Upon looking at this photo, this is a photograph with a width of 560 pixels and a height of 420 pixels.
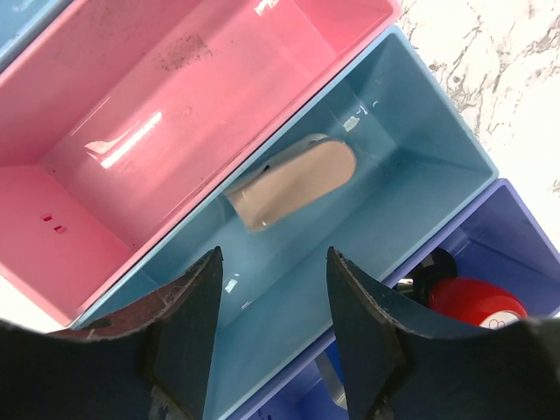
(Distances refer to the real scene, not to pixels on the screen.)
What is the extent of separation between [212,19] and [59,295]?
0.147 meters

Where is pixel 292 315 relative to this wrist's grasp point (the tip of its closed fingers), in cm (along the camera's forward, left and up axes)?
(1.6, -0.9, -3.0)

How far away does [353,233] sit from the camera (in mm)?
187

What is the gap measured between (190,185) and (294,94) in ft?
0.248

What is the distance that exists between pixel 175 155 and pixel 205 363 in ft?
0.372

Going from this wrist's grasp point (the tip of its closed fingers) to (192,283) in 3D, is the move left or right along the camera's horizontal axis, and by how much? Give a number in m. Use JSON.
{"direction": "left", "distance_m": 0.024}

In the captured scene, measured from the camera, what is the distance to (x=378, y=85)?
0.544ft

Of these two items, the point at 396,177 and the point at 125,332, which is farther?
the point at 396,177

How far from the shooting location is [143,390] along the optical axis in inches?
2.48

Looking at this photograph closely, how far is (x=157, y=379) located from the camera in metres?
0.070

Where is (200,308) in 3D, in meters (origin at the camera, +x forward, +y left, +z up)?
(0.107, 0.024, -0.031)

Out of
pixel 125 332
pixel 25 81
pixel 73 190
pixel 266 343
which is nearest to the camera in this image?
pixel 125 332

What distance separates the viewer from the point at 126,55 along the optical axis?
0.520 feet

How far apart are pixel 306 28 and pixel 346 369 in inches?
6.47

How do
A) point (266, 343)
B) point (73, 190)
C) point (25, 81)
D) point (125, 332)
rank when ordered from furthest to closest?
1. point (73, 190)
2. point (266, 343)
3. point (25, 81)
4. point (125, 332)

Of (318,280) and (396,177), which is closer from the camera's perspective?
(318,280)

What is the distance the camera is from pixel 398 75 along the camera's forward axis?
14.4cm

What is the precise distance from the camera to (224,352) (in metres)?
0.185

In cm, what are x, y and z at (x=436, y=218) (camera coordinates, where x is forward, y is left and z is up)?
(14.3, -6.6, -0.3)

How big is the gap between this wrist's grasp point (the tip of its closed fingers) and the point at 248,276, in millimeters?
61

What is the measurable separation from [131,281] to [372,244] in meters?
0.125

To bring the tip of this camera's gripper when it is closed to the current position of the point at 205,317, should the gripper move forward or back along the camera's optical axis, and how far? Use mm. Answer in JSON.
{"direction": "back", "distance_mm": 36}

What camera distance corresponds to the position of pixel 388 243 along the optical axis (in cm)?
15.5

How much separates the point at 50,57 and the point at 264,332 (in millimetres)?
145

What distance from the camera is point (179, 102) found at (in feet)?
0.594

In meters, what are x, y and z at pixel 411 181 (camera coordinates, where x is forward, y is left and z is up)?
(0.183, -0.071, 0.016)

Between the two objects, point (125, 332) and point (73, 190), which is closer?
point (125, 332)
